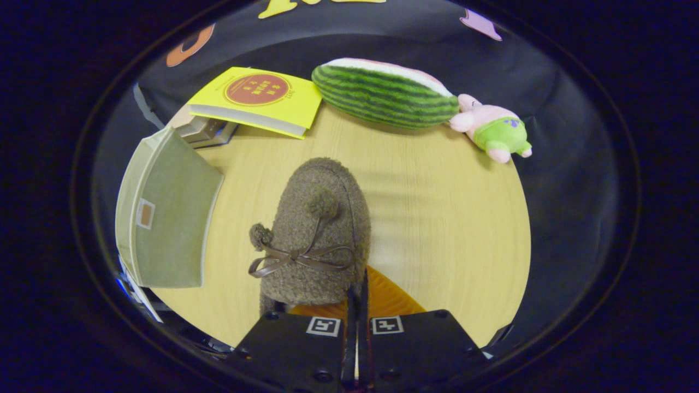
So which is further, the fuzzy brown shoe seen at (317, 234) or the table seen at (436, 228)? That's the table.
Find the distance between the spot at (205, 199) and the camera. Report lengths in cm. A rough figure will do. Estimated at 23 centimeters.
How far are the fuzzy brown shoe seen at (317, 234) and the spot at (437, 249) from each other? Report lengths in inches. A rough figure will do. Roughly 8 inches.
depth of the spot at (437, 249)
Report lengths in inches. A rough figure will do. The depth is 9 inches.
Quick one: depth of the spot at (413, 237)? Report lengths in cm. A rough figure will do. 24 centimeters or so.
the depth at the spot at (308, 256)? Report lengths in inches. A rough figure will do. 4 inches.
